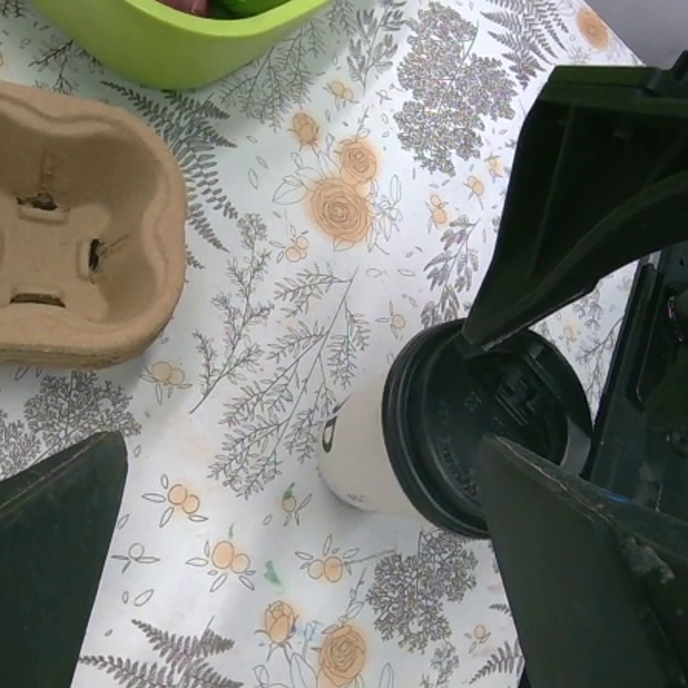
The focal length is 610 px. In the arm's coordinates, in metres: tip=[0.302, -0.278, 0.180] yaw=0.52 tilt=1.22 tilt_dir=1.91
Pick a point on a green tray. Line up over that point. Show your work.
Green tray: at (162, 47)
Going straight down, the gripper lands at: (158, 504)
Error right in the picture ≈ -0.029 m
Error up in the picture ≈ 0.199 m
Picture right, in the arm's axes = (cos(yaw), sin(yaw)) = (cos(0.52), sin(0.52)) = (0.868, 0.497)
Picture up, in the arm's axes = (-sin(yaw), cos(yaw)) = (-0.497, 0.868)
Move = error right × picture right + error up × picture up = -0.029 × (0.868, 0.497) + 0.199 × (-0.497, 0.868) = (-0.124, 0.158) m
New position = tip + move = (0.302, -0.278) + (-0.124, 0.158) = (0.178, -0.120) m
Length of the move = √((-0.124)² + 0.158²) = 0.201 m
Lined up before the move (within 0.02 m)? 0.201 ≥ 0.02, so no
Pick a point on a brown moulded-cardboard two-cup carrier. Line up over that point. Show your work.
Brown moulded-cardboard two-cup carrier: at (2, 215)
Going straight down, the gripper lands at: (158, 504)
Error right in the picture ≈ -0.084 m
Error up in the picture ≈ 0.115 m
Picture right, in the arm's axes = (cos(yaw), sin(yaw)) = (cos(0.52), sin(0.52)) = (0.868, 0.497)
Picture up, in the arm's axes = (-sin(yaw), cos(yaw)) = (-0.497, 0.868)
Move = error right × picture right + error up × picture up = -0.084 × (0.868, 0.497) + 0.115 × (-0.497, 0.868) = (-0.130, 0.058) m
New position = tip + move = (0.302, -0.278) + (-0.130, 0.058) = (0.172, -0.220) m
Length of the move = √((-0.130)² + 0.058²) = 0.142 m
Lined up before the move (within 0.02 m)? 0.142 ≥ 0.02, so no
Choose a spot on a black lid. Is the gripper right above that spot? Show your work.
Black lid: at (520, 392)
Going straight down, the gripper lands at: (158, 504)
Error right in the picture ≈ 0.116 m
Error up in the picture ≈ 0.040 m
Picture right, in the arm's axes = (cos(yaw), sin(yaw)) = (cos(0.52), sin(0.52)) = (0.868, 0.497)
Picture up, in the arm's axes = (-sin(yaw), cos(yaw)) = (-0.497, 0.868)
Move = error right × picture right + error up × picture up = 0.116 × (0.868, 0.497) + 0.040 × (-0.497, 0.868) = (0.081, 0.092) m
New position = tip + move = (0.302, -0.278) + (0.081, 0.092) = (0.383, -0.186) m
Length of the move = √(0.081² + 0.092²) = 0.123 m
Lined up (within 0.02 m)? 0.123 ≥ 0.02, so no
